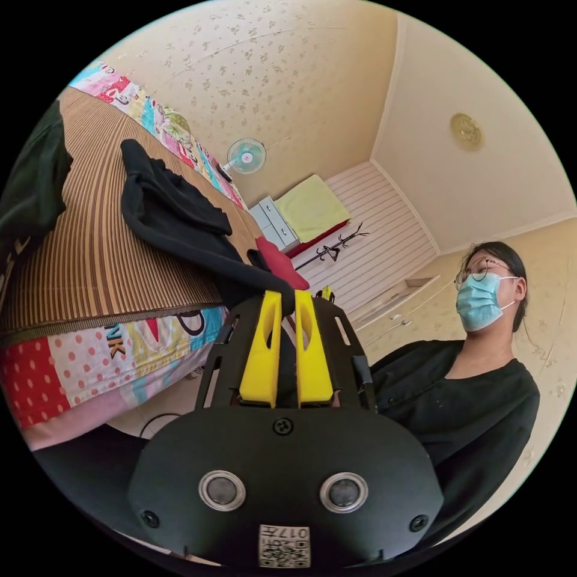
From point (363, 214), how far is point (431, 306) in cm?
265.9

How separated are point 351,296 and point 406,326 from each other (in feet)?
6.65

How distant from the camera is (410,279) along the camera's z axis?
9.936ft

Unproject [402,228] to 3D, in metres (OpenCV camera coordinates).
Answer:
(2.542, -1.502, 3.209)

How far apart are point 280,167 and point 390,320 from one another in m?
3.02

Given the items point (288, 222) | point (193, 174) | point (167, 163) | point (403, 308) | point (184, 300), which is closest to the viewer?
point (184, 300)

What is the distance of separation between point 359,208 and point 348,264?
130.9 cm

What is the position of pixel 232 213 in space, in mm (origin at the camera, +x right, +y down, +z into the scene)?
(-496, -675, 1284)

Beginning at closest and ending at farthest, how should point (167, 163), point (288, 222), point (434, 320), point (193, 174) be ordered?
1. point (167, 163)
2. point (193, 174)
3. point (434, 320)
4. point (288, 222)

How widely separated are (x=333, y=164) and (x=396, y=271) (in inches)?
108.34

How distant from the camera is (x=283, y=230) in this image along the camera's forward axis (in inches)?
121.16

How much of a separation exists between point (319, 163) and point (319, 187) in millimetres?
517

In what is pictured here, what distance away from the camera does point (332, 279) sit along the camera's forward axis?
3578 millimetres

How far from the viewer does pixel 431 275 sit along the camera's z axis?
2335mm

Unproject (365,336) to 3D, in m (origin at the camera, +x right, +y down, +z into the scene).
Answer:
(0.963, 0.559, 2.044)

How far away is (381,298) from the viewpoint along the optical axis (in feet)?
11.10

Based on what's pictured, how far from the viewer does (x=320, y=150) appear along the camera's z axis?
2456mm

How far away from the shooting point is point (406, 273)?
128.91 inches

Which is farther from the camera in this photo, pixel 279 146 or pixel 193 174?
pixel 279 146

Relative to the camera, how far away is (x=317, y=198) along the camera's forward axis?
10.156 ft

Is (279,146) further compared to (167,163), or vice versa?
(279,146)

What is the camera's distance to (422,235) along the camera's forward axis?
3.12 meters
